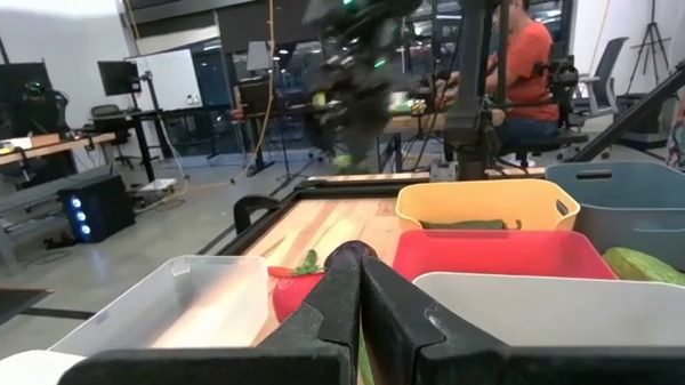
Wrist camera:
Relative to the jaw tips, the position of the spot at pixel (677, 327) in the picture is lower.
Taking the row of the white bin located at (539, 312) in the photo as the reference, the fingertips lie above it.
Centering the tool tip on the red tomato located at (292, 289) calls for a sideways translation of 41 millimetres to the left.
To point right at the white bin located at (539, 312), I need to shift 160 millimetres to the right and 120 millimetres down.
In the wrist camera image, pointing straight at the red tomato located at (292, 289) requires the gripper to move down.
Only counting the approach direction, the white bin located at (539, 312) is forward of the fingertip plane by 149 millimetres.
